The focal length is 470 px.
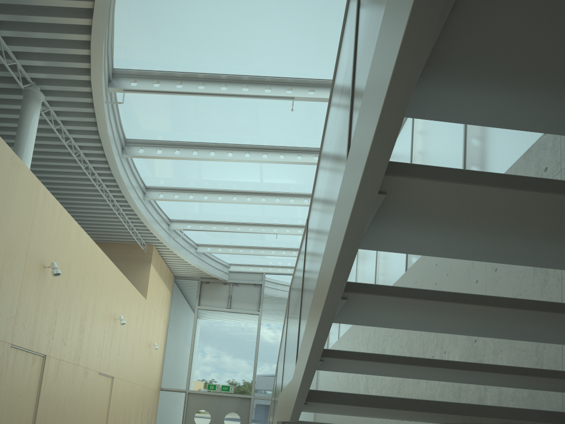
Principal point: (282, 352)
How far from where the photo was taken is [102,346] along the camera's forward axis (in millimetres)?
8663

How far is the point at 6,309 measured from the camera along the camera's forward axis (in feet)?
17.5

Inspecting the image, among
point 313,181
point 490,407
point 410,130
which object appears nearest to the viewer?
point 490,407

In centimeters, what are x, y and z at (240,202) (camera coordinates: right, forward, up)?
(-88, 977, 312)

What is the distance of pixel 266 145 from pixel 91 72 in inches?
125

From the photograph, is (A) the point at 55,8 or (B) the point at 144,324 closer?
(A) the point at 55,8

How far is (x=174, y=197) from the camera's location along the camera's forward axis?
9.70 metres

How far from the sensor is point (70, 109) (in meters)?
6.33

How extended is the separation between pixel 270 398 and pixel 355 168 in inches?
521

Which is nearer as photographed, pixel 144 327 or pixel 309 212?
pixel 309 212

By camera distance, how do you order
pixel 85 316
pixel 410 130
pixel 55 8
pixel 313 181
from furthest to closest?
pixel 313 181 > pixel 85 316 > pixel 410 130 > pixel 55 8

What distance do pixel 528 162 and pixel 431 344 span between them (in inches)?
79.8

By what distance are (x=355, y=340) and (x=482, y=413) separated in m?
6.39

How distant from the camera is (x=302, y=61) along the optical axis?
6.05 meters

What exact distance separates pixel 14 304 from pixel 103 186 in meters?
3.88

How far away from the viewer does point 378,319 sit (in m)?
1.94

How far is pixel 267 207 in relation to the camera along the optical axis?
1050cm

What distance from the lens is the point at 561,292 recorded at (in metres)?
2.81

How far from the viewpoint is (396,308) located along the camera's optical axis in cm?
175

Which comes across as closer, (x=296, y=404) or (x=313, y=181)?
(x=296, y=404)

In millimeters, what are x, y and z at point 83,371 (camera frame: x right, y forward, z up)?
(-3329, 7823, -315)

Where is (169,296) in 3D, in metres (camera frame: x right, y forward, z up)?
(-3.42, 14.14, 1.68)

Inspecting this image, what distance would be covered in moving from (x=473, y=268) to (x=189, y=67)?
469 centimetres
